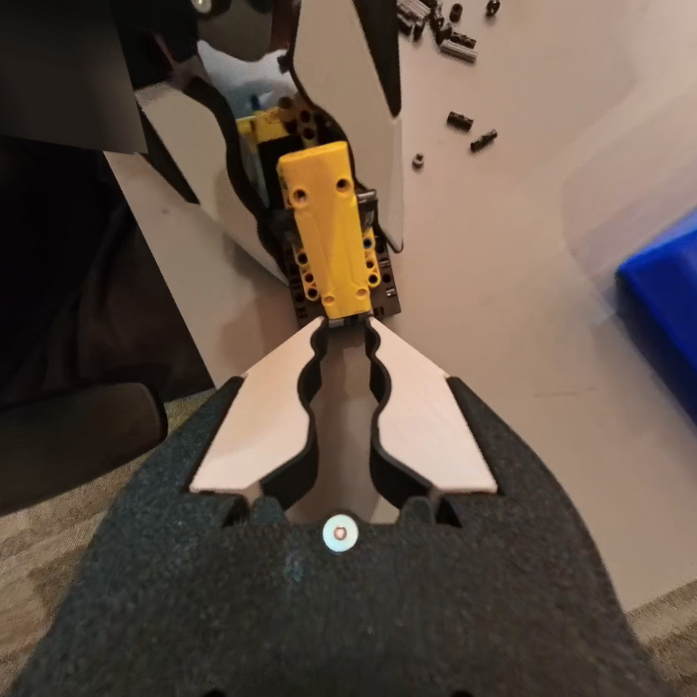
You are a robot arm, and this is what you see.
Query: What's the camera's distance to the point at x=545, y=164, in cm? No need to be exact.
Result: Somewhere near 18 cm.
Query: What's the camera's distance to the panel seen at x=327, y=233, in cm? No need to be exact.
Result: Somewhere near 12 cm.
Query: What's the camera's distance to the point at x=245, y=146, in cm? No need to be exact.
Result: Somewhere near 15 cm.
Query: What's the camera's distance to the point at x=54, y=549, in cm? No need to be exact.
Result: Somewhere near 92 cm.
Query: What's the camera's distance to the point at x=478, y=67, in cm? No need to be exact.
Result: Somewhere near 19 cm.
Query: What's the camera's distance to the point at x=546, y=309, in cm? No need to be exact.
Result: Somewhere near 18 cm.
